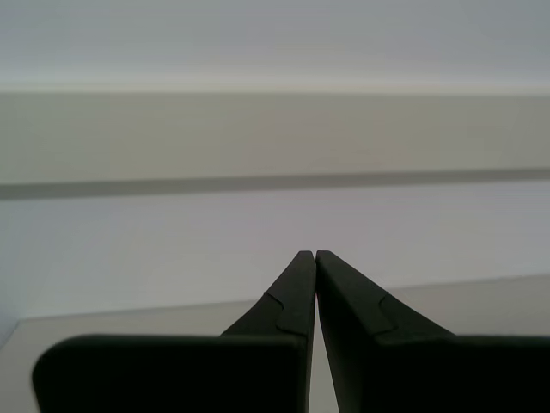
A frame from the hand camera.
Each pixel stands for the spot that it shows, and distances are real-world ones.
measured distance point x=285, y=311 to point x=355, y=305: 1.4 cm
less depth (point x=513, y=344 vs point x=355, y=305): Point x=513, y=344
point x=284, y=298 z-depth: 7.0 cm
